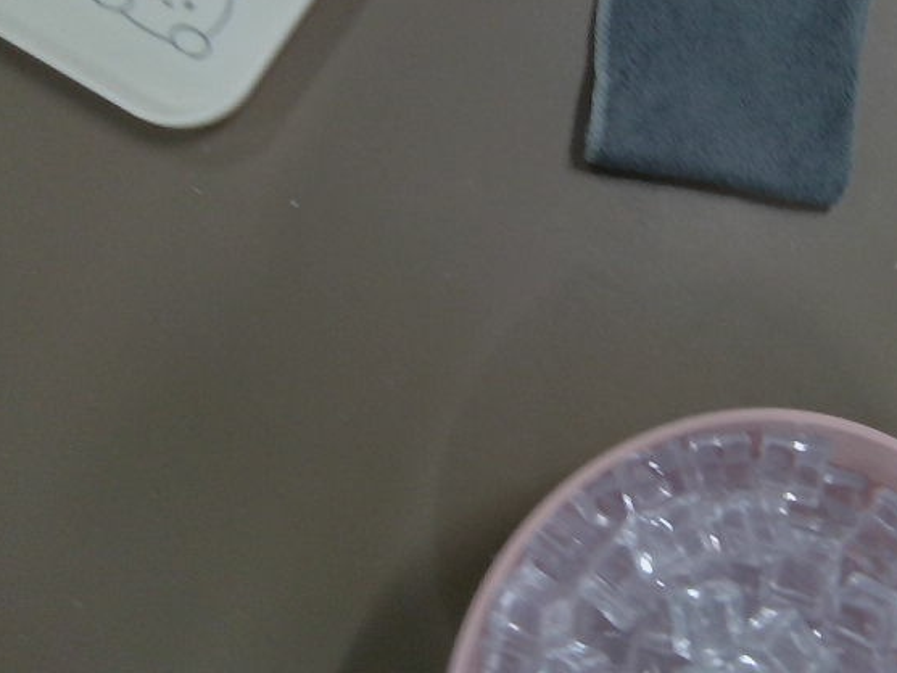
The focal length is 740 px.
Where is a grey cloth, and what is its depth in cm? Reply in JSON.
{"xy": [730, 44], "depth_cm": 34.5}
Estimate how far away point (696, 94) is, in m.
0.34
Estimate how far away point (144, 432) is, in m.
0.31
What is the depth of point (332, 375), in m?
0.32
